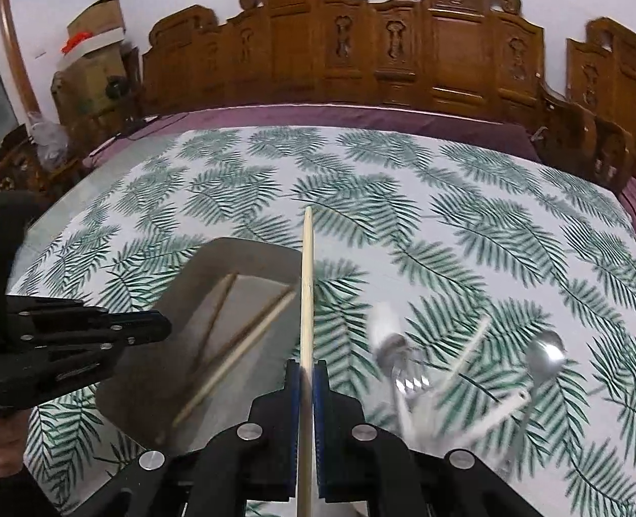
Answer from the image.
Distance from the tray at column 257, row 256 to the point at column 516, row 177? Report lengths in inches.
I'd say 18.6 in.
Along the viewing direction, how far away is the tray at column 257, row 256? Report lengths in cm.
About 31.6 cm.
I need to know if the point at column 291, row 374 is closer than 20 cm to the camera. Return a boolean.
true
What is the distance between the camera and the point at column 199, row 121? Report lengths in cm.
Looks like 128.5 cm.
